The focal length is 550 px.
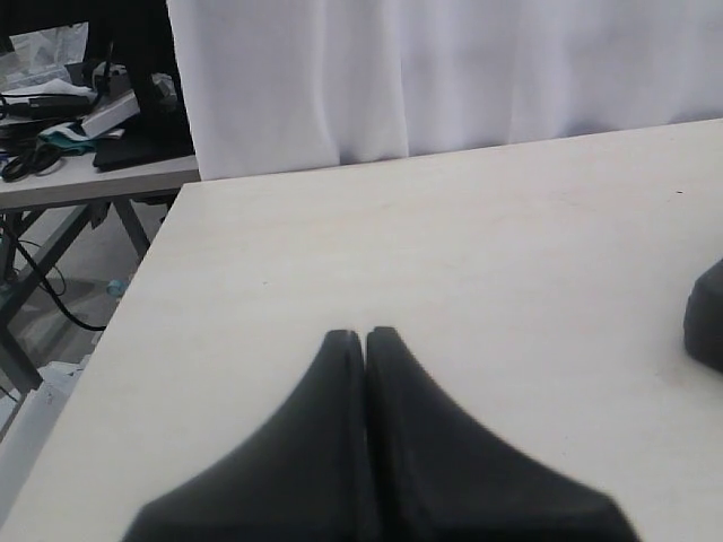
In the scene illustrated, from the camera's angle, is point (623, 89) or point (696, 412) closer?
point (696, 412)

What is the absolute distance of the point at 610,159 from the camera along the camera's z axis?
61.4 cm

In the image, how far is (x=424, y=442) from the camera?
72 millimetres

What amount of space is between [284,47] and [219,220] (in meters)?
0.203

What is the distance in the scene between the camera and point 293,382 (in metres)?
0.384

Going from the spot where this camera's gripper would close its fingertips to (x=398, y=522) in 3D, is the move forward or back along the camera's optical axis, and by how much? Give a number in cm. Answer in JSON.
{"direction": "back", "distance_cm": 6.3}

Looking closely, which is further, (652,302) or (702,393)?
(652,302)

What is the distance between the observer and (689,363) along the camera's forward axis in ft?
1.176

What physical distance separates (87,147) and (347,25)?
45.5cm

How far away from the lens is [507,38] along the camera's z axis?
62.2 centimetres

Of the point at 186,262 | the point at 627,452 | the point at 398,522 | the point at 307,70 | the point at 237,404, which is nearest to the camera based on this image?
the point at 398,522

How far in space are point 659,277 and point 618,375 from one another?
11.9 centimetres

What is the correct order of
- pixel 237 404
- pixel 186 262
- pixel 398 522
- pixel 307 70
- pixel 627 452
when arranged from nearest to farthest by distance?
pixel 398 522 < pixel 627 452 < pixel 237 404 < pixel 186 262 < pixel 307 70

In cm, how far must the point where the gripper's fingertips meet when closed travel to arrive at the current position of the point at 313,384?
3.2

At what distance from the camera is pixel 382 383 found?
9.1 cm

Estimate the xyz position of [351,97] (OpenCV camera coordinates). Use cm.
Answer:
(-0.9, -17.5, 65.5)

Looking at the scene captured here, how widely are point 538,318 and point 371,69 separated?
0.358 meters

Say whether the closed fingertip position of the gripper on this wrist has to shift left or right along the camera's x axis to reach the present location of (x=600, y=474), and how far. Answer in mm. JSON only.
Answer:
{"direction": "right", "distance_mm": 127}

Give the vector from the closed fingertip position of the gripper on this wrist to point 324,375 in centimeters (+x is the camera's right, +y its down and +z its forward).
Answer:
(-0.8, -1.0, -2.6)

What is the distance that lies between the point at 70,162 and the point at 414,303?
1.973ft

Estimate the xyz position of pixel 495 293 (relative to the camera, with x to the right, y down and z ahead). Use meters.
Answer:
(0.108, 0.037, 0.441)

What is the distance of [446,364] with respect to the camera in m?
0.381

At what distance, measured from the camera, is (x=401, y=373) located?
0.093 m

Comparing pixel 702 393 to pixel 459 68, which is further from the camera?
pixel 459 68

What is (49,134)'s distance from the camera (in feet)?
2.699

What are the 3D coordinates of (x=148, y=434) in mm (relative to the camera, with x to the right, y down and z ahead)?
(-136, 121, 361)

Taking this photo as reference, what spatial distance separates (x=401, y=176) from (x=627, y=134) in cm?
27.4
